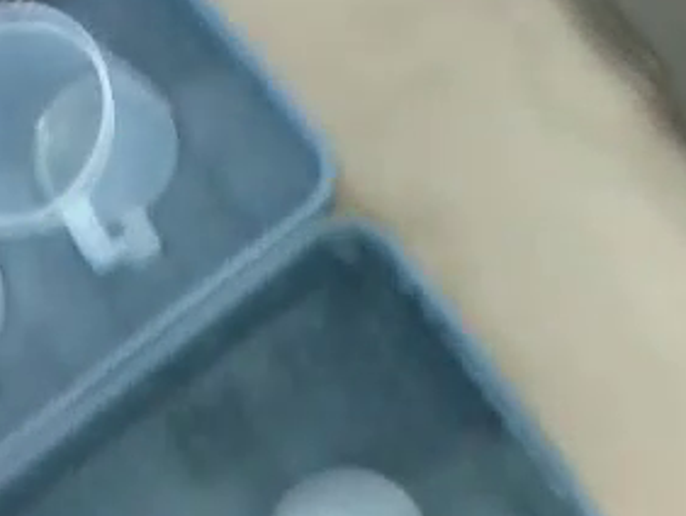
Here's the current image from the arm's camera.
[request] Could you estimate how far the grey baskets seen at (424,388) is from the camera (centimetres)? Digits only.
[reply] 44.0
[request] Could you estimate how far the spot at (482,164) is from the camera (centimetres)? Digits only.
[reply] 44.9
[request] Could you estimate how far the spot at (368,205) is from the camera (centimetres)? Digits only.
[reply] 45.4
